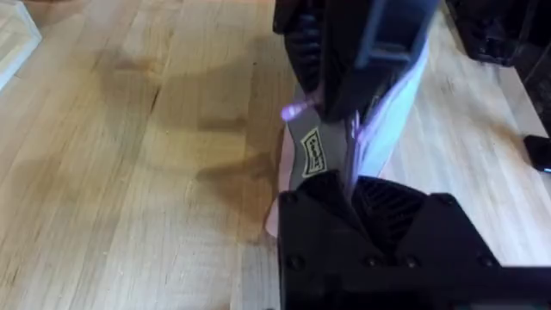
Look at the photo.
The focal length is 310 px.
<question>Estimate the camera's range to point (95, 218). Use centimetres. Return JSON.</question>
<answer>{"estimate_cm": 24.0}</answer>
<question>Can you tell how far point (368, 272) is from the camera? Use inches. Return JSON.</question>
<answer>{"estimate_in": 4.2}</answer>
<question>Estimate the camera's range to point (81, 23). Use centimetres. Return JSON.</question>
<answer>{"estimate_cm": 33.1}</answer>
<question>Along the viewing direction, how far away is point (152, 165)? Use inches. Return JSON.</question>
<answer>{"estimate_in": 10.5}</answer>
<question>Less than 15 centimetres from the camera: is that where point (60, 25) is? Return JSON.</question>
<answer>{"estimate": false}</answer>
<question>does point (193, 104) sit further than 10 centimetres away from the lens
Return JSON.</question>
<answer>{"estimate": true}</answer>
